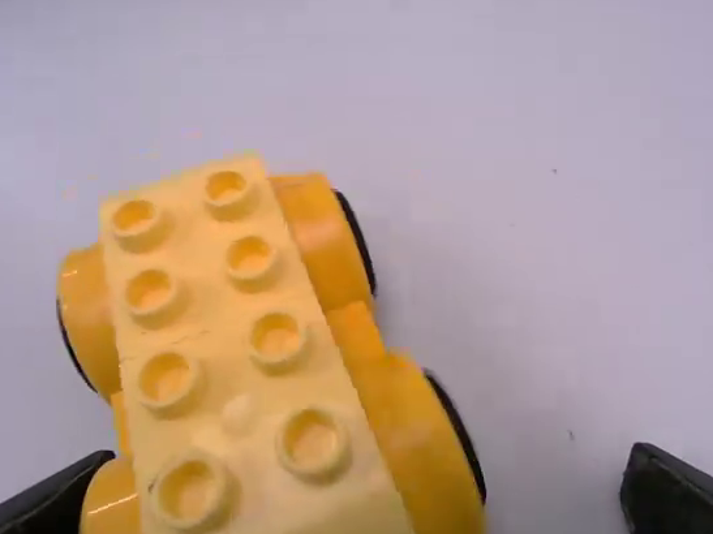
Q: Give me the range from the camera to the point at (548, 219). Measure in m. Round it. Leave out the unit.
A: 0.13
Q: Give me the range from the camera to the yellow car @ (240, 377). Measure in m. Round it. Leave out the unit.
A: 0.07
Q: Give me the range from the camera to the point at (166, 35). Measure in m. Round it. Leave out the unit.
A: 0.19
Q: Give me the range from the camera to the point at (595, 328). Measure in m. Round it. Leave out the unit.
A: 0.11
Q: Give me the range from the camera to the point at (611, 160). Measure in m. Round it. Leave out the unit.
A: 0.14
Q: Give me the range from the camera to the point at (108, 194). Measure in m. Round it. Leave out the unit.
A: 0.15
